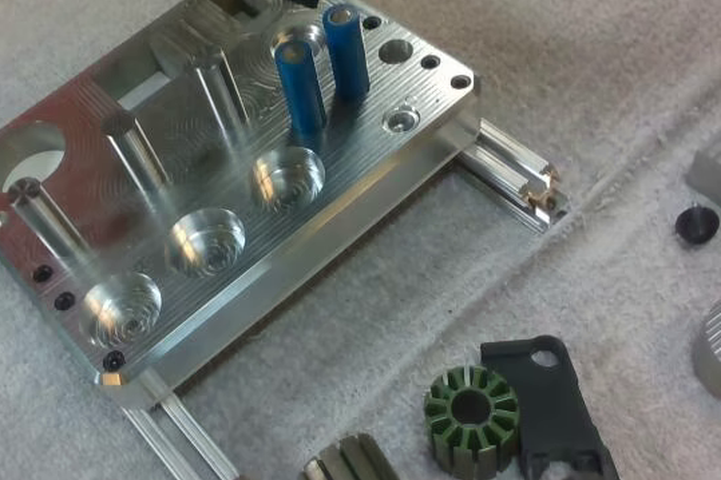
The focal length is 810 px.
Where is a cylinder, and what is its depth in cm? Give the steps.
Pixel: (294, 58)
Opposite edges: (290, 42), (312, 133)
Apparent size = √((312 − 290)² + (133 − 42)²) = 94 px
True size ≈ 4.6 cm
Depth = focal length × true size / apparent size = 810 × 4.6 / 94 = 39.6 cm
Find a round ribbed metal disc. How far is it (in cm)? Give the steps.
Pixel: (470, 405)
Opposite edges: (427, 423), (518, 423)
Apparent size = 518 − 427 = 91 px
True size ≈ 3.7 cm
Depth = focal length × true size / apparent size = 810 × 3.7 / 91 = 32.9 cm
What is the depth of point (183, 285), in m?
0.378
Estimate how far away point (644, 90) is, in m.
0.449
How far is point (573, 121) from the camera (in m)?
0.447
